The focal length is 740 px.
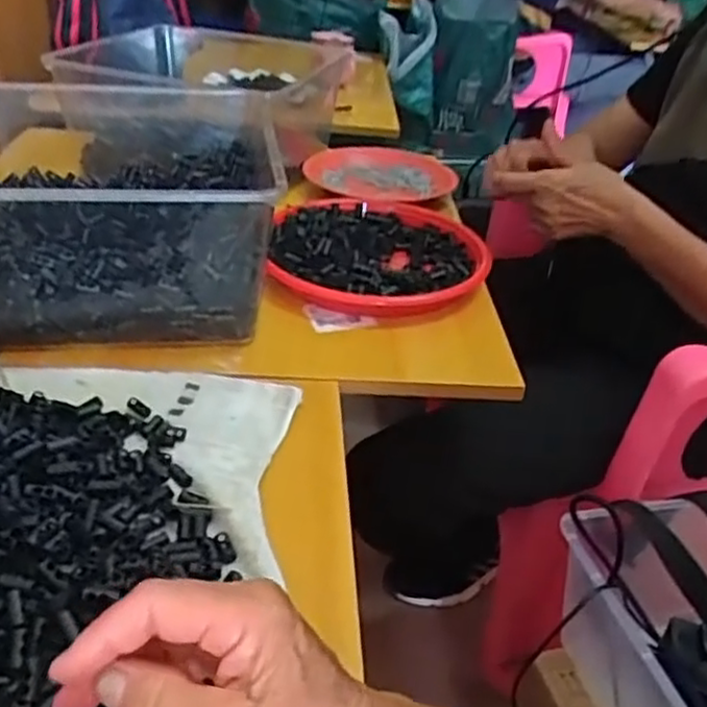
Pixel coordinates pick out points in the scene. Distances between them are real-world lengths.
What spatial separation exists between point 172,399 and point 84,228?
0.843 ft

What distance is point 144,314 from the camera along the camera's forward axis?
0.593 m

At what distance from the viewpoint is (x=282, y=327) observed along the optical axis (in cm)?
63.4

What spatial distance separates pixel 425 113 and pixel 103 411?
137.7cm

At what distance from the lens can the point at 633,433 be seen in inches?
27.13

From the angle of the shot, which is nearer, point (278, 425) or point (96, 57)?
point (278, 425)

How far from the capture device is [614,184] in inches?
29.12

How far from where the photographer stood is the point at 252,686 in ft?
0.901

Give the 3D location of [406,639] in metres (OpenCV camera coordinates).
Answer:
(0.069, 0.377, 0.972)

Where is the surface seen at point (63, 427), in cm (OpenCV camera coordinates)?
(-19.6, 5.0, 49.9)

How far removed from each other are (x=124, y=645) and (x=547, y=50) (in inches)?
97.82

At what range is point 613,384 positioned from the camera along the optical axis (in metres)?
0.760

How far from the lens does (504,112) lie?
1837 mm

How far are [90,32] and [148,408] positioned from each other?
2.637 feet

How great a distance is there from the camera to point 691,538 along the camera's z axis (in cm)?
71.1

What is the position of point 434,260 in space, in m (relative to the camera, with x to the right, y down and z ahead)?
(0.084, -0.097, 0.768)

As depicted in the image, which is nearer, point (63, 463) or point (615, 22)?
point (63, 463)

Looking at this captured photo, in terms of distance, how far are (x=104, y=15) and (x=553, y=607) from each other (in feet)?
3.338

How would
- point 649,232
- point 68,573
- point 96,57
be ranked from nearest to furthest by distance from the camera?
point 68,573
point 649,232
point 96,57

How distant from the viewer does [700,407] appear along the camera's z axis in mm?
673

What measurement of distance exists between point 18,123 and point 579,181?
0.574 m

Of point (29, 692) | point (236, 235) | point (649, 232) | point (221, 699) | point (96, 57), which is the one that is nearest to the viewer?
point (221, 699)
